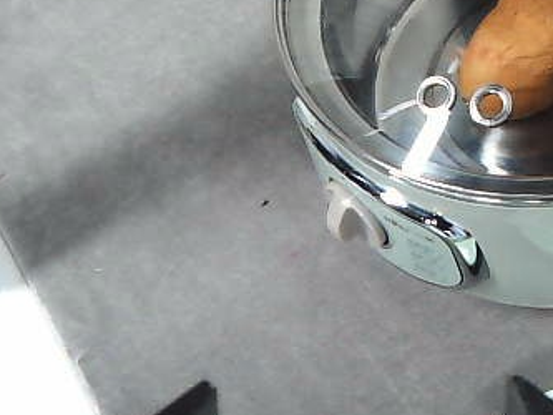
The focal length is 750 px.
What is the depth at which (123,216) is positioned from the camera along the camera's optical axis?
0.51 meters

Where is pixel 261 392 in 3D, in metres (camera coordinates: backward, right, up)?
(-0.420, -0.008, -0.103)

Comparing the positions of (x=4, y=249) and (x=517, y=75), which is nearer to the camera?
(x=517, y=75)

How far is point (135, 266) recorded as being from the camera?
0.49 metres

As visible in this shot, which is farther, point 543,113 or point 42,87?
point 42,87

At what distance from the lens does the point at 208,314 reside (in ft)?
1.49

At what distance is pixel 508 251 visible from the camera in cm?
30.5

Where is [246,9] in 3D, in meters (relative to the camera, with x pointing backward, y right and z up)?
(-0.557, -0.021, 0.144)

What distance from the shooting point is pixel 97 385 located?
0.46 m

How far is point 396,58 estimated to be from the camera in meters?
0.43

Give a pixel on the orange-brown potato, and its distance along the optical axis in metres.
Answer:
[543, 32], 0.340 metres

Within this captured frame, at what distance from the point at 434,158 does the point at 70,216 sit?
30.5 cm

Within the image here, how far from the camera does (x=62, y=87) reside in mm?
585

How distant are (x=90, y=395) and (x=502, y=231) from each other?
0.28 metres

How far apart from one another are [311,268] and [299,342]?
4.5 centimetres

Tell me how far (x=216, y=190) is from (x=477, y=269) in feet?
0.70

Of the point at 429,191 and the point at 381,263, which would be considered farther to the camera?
the point at 381,263

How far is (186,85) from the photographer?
544 mm
